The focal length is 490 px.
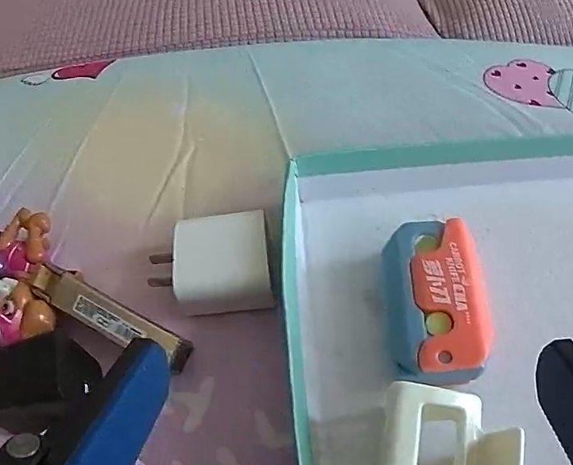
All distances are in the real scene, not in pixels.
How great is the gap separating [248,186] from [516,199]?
5.58 inches

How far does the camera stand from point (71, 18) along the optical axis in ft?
1.372

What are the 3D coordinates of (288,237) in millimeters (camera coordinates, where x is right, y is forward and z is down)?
(1, 203, 2)

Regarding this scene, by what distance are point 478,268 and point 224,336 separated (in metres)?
0.114

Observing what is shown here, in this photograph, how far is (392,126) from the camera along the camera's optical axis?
0.903 ft

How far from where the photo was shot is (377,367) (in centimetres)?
19.2

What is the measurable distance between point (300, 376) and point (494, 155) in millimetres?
146

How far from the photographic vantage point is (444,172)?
0.234m

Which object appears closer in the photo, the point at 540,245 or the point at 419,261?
the point at 419,261

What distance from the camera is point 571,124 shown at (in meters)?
0.262

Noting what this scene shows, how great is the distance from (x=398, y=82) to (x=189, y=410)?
23.3cm

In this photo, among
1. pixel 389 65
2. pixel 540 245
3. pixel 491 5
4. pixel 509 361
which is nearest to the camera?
pixel 509 361

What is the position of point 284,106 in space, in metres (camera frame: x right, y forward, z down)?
(-0.002, 0.294, -0.077)

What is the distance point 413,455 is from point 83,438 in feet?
0.349

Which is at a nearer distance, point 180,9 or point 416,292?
point 416,292

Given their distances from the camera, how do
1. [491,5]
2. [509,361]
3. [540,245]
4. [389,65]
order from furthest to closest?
[491,5]
[389,65]
[540,245]
[509,361]

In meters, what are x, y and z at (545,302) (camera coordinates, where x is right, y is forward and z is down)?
(0.116, 0.198, 0.033)

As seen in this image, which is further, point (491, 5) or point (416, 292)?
point (491, 5)

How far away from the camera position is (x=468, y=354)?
0.168 meters

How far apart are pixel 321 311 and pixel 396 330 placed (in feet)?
0.123

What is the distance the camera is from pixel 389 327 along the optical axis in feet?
0.618

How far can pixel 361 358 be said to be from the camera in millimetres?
195

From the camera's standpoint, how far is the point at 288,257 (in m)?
0.197
